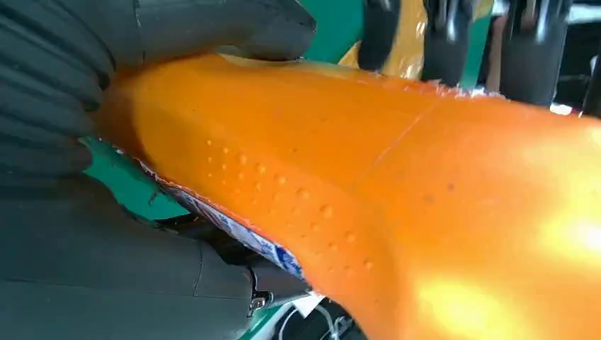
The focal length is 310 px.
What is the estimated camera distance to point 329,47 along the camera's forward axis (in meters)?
0.348

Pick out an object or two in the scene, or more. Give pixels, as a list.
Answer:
- bottle [355,178]

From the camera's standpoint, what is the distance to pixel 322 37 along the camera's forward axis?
0.332 m
